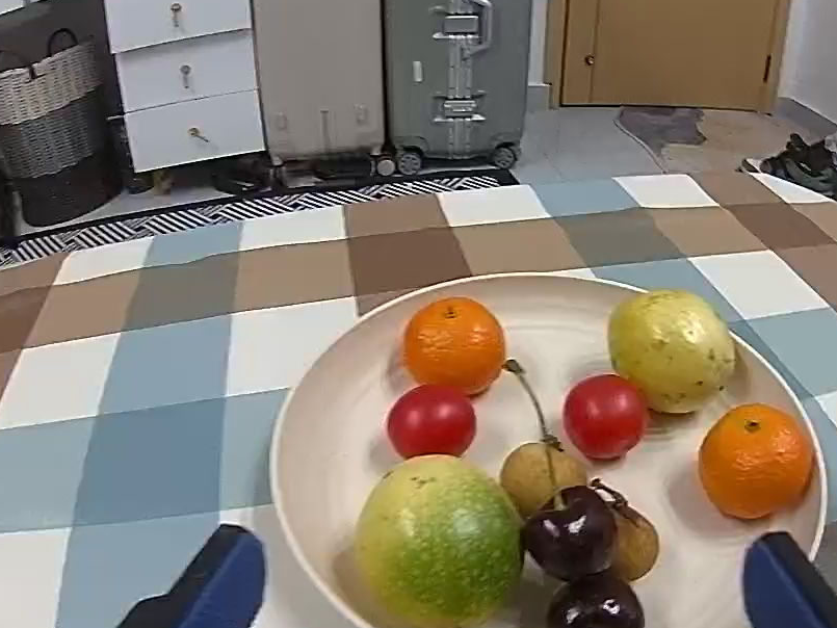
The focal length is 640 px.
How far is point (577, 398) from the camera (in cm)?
27.5
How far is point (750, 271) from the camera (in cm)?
42.7
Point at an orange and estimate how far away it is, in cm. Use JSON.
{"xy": [754, 456], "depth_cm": 23.5}
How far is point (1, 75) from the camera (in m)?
1.34
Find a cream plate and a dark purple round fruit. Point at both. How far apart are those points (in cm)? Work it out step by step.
Cream plate: pixel (332, 451), depth ≈ 27.5 cm
Dark purple round fruit: pixel (569, 537), depth ≈ 19.9 cm
Gap in the image plane ≈ 9.8 cm
Depth gap = 27.5 - 19.9 = 7.6 cm
Straight-line distance = sqrt(gap in the image plane^2 + depth gap^2) = sqrt(9.8^2 + 7.6^2) = 12.4 cm
